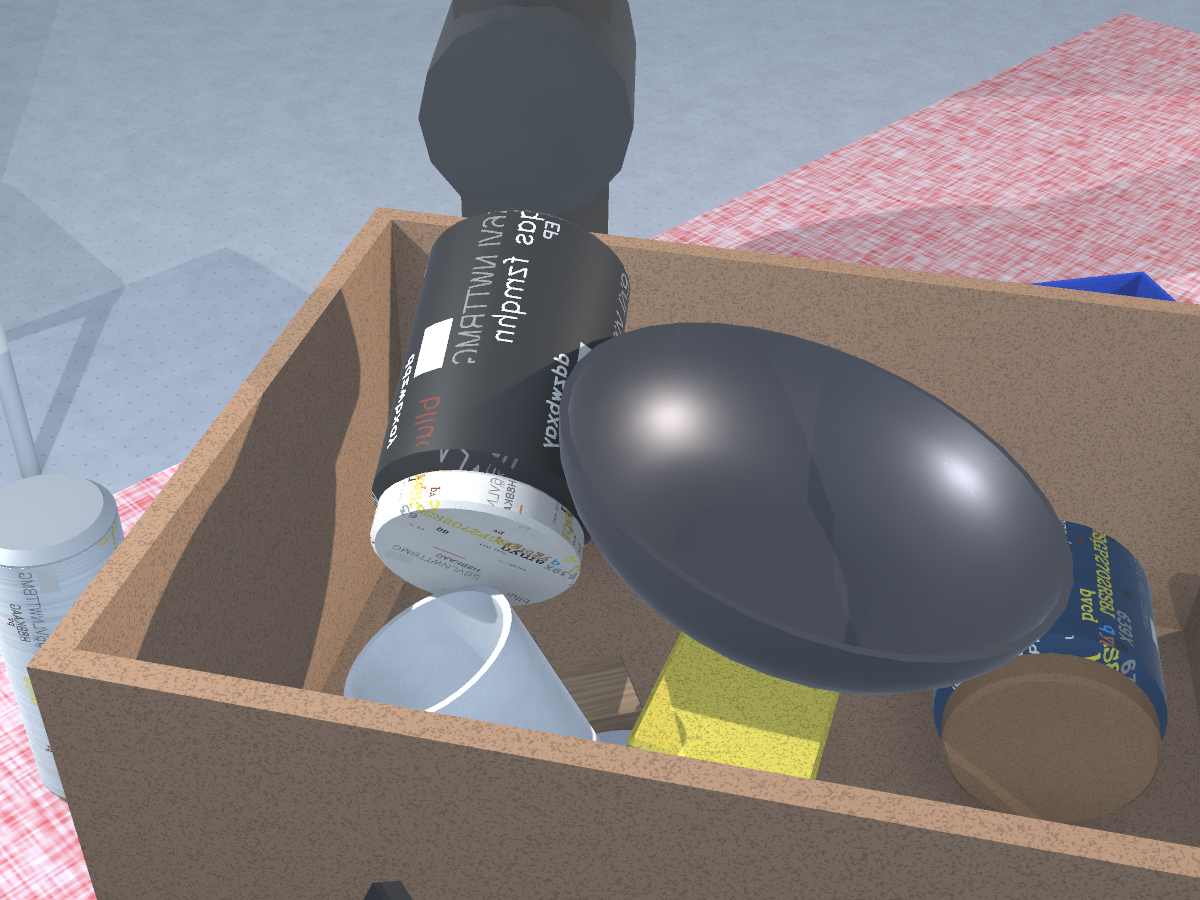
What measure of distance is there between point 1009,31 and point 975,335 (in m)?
3.38

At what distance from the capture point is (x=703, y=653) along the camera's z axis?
57.2 centimetres

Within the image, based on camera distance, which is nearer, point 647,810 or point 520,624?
point 647,810

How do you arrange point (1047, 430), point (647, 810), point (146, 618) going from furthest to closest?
point (1047, 430) > point (146, 618) > point (647, 810)

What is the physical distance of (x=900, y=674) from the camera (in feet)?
1.36

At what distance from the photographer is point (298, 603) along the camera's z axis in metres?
0.59

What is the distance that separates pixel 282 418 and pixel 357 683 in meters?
0.11

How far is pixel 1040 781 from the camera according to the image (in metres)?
0.56

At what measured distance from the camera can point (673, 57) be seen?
350.3 centimetres

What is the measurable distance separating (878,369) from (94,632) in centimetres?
30.0

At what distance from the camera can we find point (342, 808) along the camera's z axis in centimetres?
41.5

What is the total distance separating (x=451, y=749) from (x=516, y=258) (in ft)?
0.66

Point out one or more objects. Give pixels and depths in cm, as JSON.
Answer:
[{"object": "jar", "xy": [493, 407], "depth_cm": 48.8}]

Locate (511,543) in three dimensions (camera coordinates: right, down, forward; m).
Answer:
(-0.030, 0.032, 0.488)

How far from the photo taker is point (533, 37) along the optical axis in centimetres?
67.0

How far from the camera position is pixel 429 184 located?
9.535ft

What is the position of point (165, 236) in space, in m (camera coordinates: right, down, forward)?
(-0.823, -0.405, 2.704)
